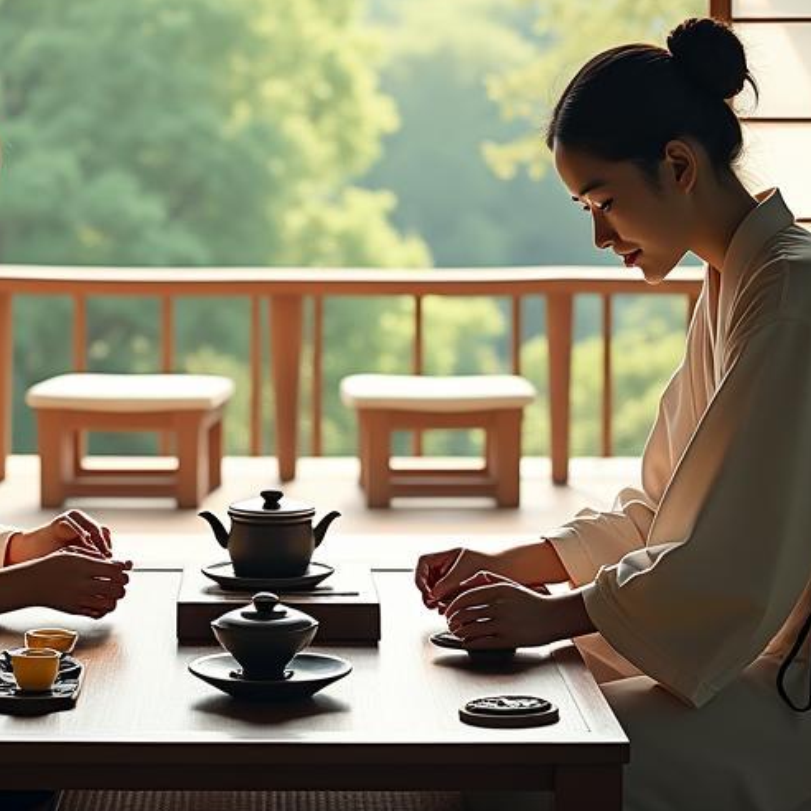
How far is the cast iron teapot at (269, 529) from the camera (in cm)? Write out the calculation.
Edge pixels: (199, 514), (340, 514)
True span: about 19.9 cm
Span in pixels = 340 - 199 = 141 px
Focal length: about 1930 px
Depth = focal length * true span / span in pixels = 1930 * 19.9 / 141 = 272.4 cm
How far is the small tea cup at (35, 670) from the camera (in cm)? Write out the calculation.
Edge pixels: (10, 666), (60, 666)
True span: about 6.1 cm
Span in pixels = 60 - 10 = 50 px
Depth = focal length * true span / span in pixels = 1930 * 6.1 / 50 = 235.5 cm
